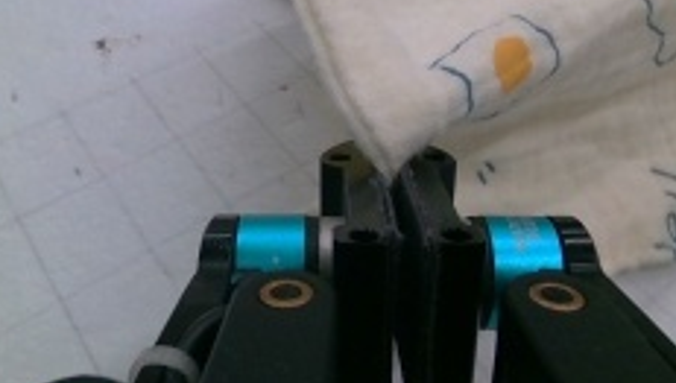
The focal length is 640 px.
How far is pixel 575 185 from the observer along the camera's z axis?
0.15 metres

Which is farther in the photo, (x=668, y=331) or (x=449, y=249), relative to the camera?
(x=668, y=331)

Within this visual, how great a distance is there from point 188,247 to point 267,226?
0.185 ft

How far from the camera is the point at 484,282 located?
81 millimetres

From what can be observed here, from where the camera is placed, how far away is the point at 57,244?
135mm

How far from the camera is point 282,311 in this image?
2.72 inches

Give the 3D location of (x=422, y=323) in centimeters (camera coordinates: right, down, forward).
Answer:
(1.1, 1.7, 8.3)

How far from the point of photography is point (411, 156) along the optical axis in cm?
11.2

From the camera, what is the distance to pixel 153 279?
132 millimetres

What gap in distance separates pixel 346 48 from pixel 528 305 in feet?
0.24

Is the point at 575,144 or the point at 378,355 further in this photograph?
the point at 575,144

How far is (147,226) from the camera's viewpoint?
139mm

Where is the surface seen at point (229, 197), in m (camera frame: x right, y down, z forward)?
(-0.025, 0.001, 0.145)

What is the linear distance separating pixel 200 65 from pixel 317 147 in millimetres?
42

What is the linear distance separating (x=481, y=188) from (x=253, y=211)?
53 mm

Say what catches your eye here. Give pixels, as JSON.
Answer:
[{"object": "cloth", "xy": [648, 33]}]

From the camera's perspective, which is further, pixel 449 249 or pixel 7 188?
pixel 7 188

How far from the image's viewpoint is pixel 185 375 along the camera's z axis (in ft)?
0.22
